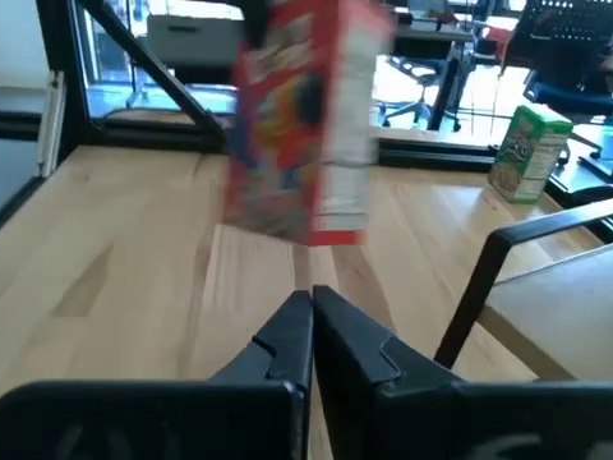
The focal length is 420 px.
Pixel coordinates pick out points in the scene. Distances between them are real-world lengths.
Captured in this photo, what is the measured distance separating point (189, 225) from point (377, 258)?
0.711 ft

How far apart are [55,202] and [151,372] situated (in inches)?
11.26

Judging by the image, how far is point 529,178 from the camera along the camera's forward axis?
0.608m

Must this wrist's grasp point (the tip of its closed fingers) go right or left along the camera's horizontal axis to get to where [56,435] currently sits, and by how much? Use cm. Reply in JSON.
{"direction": "left", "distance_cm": 2.4}

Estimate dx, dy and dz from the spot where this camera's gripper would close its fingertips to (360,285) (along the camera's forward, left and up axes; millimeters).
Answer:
(317, -52, -38)

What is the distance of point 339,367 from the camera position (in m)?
0.076

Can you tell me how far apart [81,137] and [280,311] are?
64.3cm

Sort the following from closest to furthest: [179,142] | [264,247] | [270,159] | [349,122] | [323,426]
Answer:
[349,122] < [270,159] < [323,426] < [264,247] < [179,142]

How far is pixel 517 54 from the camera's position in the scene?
218.0cm

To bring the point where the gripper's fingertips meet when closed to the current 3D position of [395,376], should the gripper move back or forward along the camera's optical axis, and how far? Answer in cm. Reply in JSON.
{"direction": "back", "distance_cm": 4.8}

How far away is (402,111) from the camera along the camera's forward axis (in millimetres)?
3312

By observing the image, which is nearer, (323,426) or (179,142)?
(323,426)

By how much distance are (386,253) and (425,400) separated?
44.3cm

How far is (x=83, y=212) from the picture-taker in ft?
1.522

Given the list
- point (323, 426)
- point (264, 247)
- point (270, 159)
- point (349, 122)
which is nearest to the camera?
point (349, 122)

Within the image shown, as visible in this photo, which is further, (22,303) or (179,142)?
(179,142)

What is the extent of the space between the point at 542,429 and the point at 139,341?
1.106 feet

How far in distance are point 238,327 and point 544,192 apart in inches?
21.56

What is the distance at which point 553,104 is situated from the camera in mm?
3232

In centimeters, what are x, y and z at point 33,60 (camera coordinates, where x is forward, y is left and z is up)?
(296.0, 206.5, 128.3)

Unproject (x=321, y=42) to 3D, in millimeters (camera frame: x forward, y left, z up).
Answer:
(203, -7, 91)

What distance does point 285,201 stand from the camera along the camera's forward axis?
239 millimetres

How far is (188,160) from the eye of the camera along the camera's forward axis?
61.5 centimetres

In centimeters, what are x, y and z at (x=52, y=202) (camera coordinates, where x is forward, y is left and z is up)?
(47.3, 30.4, 3.3)

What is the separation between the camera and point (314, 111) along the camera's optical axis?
8.37 inches

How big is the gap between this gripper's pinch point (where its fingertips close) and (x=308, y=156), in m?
0.128
